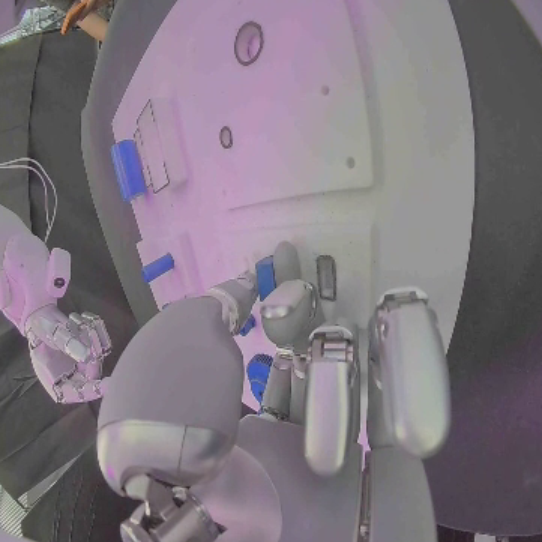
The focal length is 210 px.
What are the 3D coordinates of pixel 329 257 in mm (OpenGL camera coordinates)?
(33, 7, -114)

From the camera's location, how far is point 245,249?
15.2 centimetres

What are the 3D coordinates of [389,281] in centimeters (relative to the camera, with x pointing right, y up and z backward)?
(6.6, -0.3, -10.3)

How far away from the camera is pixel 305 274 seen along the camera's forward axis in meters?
0.13

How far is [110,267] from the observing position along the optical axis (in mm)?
938

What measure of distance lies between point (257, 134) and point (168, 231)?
167mm

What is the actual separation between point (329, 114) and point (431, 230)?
6.6cm

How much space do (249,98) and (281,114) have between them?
24 millimetres

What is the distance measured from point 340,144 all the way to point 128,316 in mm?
1359

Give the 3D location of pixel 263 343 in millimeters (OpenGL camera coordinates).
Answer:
(-7, -57, -194)

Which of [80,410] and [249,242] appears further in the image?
[80,410]

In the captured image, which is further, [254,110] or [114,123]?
[114,123]

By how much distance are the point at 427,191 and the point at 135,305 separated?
66.8cm

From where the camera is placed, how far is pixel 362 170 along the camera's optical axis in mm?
89

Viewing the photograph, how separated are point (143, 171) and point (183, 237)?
0.10 meters

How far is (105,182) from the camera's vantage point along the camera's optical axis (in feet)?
1.15

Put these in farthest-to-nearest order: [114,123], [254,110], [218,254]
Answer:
[114,123], [218,254], [254,110]

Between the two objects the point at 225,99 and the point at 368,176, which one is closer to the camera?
the point at 368,176

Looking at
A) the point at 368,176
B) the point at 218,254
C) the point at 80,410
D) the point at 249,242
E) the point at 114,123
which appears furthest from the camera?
the point at 80,410

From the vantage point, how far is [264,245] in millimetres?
140

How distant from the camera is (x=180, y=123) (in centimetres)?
15.3

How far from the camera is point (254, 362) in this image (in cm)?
19.6

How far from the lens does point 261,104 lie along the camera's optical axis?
0.11m
